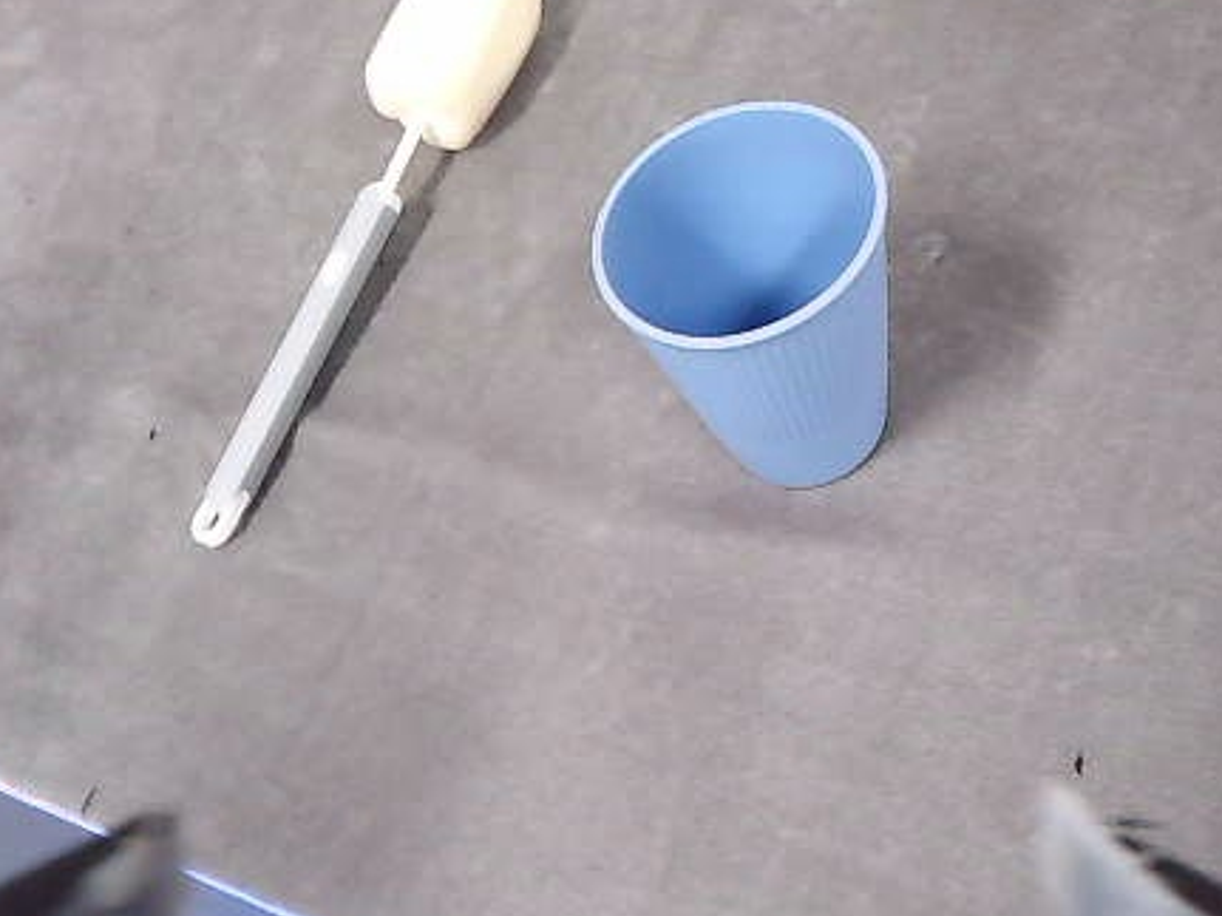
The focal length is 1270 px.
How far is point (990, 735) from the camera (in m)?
0.385
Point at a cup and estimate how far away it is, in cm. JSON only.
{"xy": [738, 242], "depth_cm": 41.2}
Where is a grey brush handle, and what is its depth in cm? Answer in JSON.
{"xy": [361, 236], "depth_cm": 53.2}
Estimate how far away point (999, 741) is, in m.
0.383
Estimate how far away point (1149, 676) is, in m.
0.376
